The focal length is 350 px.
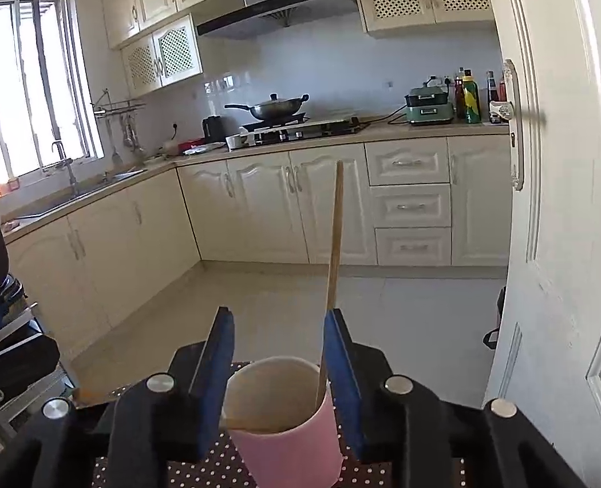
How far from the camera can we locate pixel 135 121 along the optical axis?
7.658ft

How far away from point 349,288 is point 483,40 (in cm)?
155.8

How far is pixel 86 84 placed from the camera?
190.6 cm

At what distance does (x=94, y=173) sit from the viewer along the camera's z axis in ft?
6.69

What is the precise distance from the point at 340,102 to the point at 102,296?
172.7 centimetres

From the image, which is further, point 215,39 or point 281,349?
point 215,39

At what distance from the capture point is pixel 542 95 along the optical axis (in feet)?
1.36

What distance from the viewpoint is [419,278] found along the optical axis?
5.737 ft

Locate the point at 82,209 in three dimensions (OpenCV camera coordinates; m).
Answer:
(-1.040, -0.158, 1.457)

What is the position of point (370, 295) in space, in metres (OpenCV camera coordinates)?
(0.339, 0.250, 1.689)

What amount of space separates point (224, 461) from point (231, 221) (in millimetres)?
1862

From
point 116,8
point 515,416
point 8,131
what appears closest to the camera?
point 515,416

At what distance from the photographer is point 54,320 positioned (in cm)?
129.8

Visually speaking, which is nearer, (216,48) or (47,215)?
(47,215)

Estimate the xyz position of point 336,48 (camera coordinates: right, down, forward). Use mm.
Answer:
(227, -1149, 1857)

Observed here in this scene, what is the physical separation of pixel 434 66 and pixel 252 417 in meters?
2.01

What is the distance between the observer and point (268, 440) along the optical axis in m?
0.20

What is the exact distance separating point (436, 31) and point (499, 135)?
2.411 feet

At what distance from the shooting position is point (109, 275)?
63.61 inches

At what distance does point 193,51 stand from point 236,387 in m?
2.25

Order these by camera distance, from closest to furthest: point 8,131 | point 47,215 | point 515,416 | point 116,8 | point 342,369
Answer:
point 515,416
point 342,369
point 47,215
point 8,131
point 116,8

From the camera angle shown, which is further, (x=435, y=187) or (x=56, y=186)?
(x=56, y=186)

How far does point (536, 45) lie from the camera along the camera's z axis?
384 millimetres
